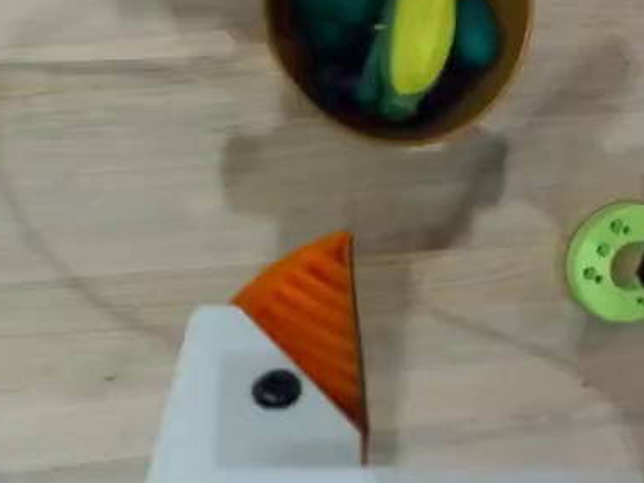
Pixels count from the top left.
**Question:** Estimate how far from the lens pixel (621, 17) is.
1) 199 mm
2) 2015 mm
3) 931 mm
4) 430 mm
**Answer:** 4)

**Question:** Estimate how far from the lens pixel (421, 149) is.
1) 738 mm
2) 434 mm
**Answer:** 2)

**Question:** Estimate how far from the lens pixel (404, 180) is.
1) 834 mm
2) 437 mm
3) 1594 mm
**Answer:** 2)

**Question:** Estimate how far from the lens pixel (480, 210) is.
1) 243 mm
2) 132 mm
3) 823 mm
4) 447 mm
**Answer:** 4)

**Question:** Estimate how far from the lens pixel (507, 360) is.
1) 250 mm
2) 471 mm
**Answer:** 2)

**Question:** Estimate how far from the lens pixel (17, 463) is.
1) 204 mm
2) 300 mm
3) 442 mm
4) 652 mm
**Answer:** 3)

